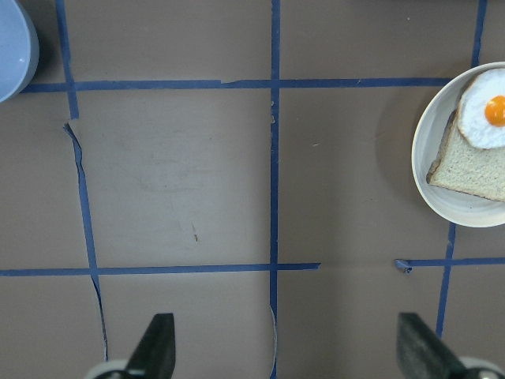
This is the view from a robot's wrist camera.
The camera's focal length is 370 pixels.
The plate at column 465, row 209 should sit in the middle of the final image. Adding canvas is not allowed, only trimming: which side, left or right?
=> Left
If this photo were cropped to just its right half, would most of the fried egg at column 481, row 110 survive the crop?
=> Yes
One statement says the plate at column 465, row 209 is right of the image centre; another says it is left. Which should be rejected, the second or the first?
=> The second
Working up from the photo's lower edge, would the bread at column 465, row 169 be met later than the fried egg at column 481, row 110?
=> No
